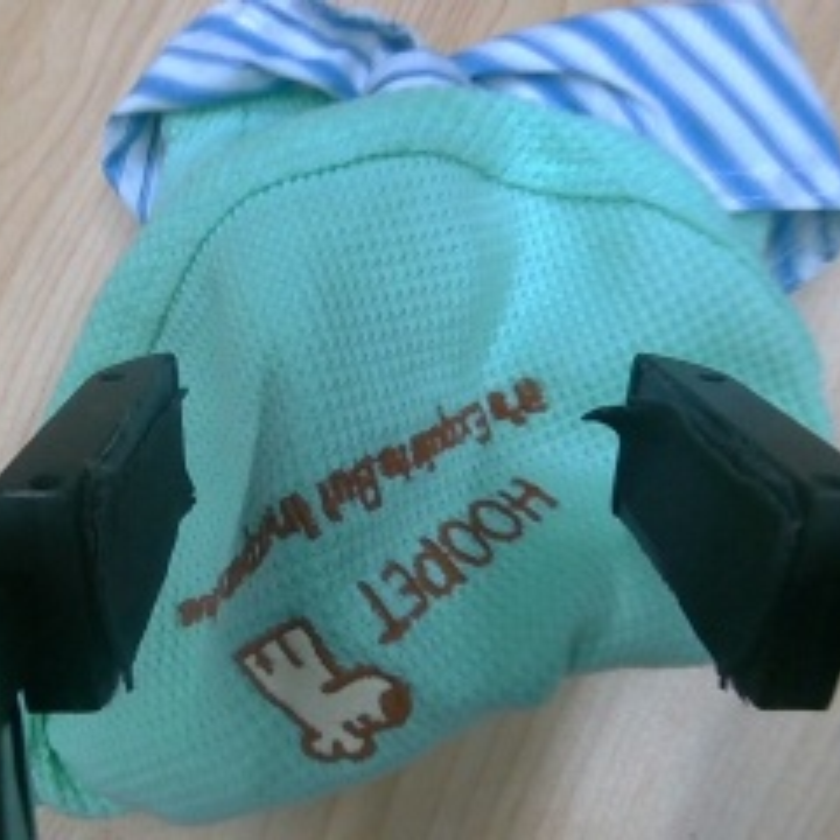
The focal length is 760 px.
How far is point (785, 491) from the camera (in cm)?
7.2
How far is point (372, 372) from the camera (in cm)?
11.8
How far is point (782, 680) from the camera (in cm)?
7.5
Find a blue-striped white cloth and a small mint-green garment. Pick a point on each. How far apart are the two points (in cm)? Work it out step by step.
Blue-striped white cloth: at (687, 75), depth ≈ 13.6 cm
Small mint-green garment: at (418, 253), depth ≈ 12.5 cm
Gap in the image plane ≈ 6.1 cm
Depth gap = 13.6 - 12.5 = 1.1 cm
Straight-line distance = sqrt(gap in the image plane^2 + depth gap^2) = sqrt(6.1^2 + 1.1^2) = 6.2 cm
